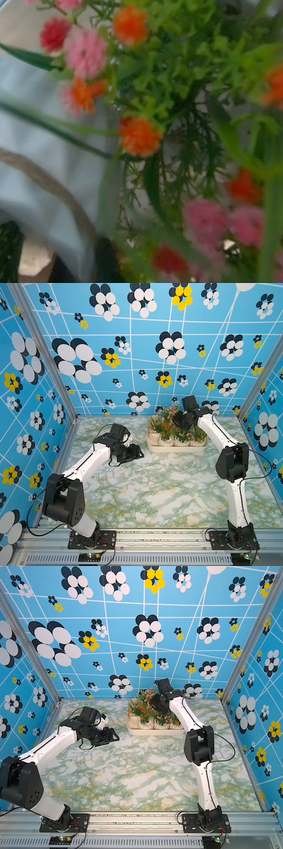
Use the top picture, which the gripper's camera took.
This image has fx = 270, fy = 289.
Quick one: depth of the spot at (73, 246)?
8.1 cm
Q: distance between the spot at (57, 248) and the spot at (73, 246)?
0.5 cm
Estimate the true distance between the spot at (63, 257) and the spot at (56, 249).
0.3 cm
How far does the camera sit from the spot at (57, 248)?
8.0 cm
